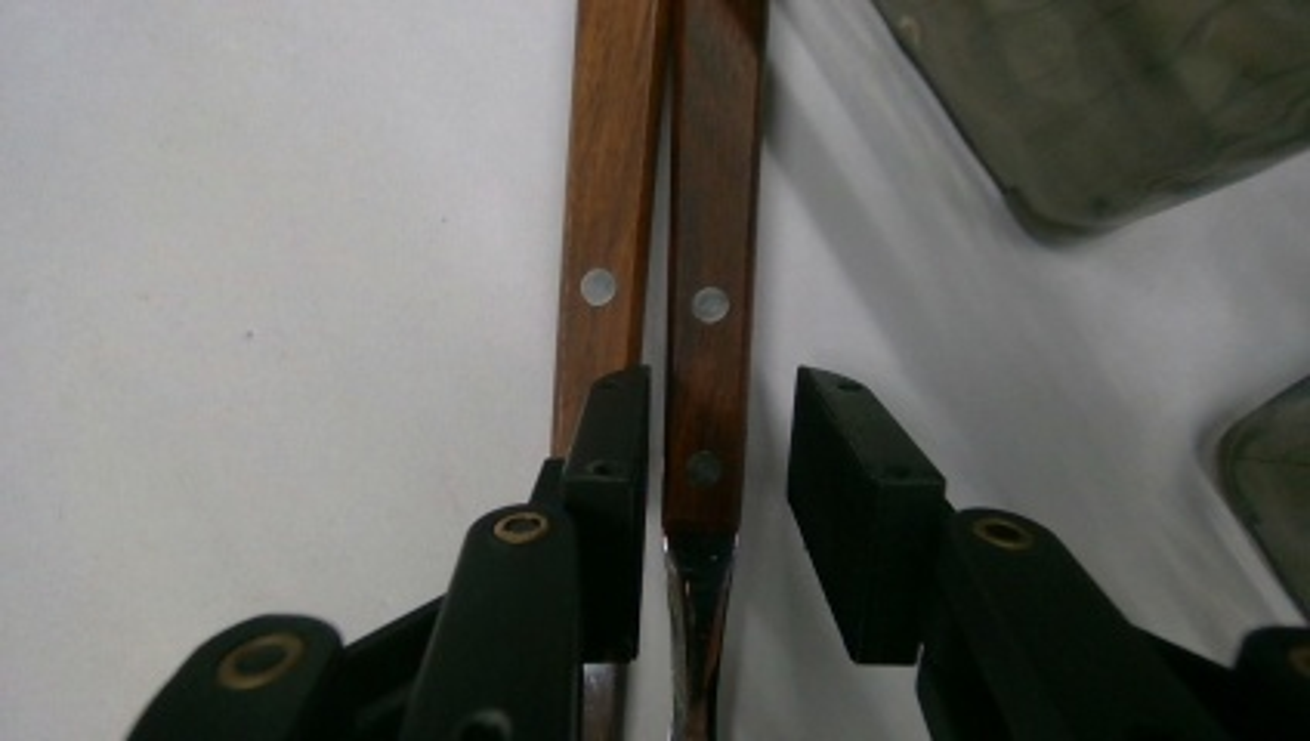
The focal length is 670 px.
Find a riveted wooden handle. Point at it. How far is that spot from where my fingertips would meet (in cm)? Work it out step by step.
Where the fingertips would meet: at (707, 410), depth ≈ 11.2 cm
Riveted wooden handle: at (604, 165), depth ≈ 11.1 cm
Forward = object depth − fingertip depth = 11.1 − 11.2 = -0.1 cm
Right of the fingertips ≈ -1.7 cm
Down from the fingertips ≈ -4.1 cm
Distance = √(forward² + right² + down²) = √((-0.1)² + (-1.7)² + (-4.1)²) = 4.4 cm
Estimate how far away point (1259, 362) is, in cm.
11.3
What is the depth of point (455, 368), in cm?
12.1
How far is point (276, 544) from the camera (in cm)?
12.2
